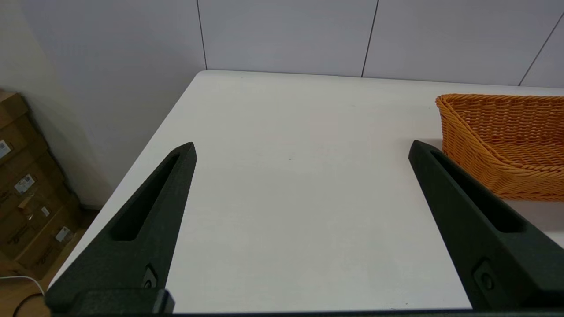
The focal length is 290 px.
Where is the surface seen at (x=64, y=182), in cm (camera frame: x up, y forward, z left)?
(-7.1, 96.9, 76.2)

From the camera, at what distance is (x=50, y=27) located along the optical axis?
24.64 inches

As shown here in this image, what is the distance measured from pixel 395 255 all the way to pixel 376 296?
60 mm

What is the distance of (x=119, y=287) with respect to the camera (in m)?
0.061

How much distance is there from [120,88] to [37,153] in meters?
0.381

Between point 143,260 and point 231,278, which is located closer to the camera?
point 143,260

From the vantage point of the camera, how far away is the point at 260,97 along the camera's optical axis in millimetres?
598

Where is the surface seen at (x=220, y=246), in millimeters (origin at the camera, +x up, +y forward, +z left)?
(-96, 323, 75)

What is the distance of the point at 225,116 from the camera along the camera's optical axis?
1.742 feet

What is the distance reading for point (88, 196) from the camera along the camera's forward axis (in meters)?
1.018

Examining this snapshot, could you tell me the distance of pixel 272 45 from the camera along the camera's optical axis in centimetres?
65.6

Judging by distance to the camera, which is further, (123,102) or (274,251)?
(123,102)

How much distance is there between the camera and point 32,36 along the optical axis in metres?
0.643

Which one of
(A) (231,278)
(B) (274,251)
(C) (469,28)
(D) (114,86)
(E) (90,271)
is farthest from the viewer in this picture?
(D) (114,86)

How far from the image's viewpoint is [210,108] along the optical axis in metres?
0.550

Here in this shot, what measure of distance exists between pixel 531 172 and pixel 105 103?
0.892 m

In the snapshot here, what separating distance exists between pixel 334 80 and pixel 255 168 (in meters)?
0.370

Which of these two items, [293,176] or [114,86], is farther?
[114,86]

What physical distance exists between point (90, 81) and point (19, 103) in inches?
9.29

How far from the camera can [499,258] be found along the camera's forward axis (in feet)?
0.235

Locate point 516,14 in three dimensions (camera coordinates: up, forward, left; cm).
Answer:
(31.9, 60.7, -49.5)

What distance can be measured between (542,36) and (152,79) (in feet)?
3.010

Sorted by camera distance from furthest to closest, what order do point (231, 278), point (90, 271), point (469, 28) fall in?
point (469, 28) > point (231, 278) > point (90, 271)
